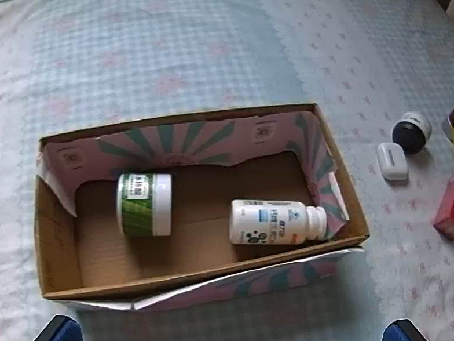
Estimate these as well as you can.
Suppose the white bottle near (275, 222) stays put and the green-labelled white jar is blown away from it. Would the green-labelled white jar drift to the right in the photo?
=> no
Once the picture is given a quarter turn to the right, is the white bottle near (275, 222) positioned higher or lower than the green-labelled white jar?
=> lower
